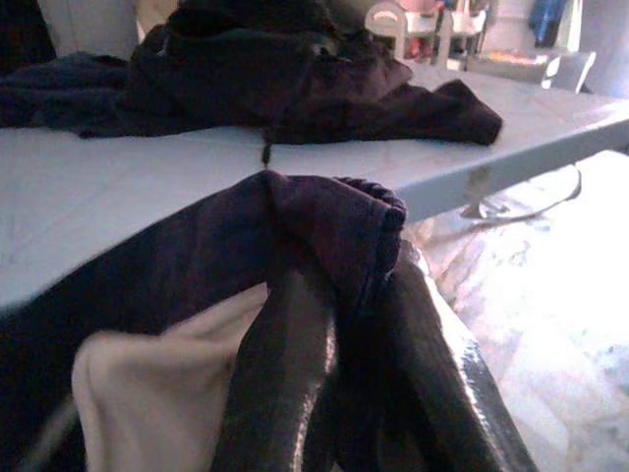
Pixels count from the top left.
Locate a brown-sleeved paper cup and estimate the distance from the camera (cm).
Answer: There isn't a brown-sleeved paper cup in this view.
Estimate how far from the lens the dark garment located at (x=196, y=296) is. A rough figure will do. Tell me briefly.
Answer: 10 centimetres from the camera.
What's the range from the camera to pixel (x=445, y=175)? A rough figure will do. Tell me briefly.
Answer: The depth is 32 centimetres.
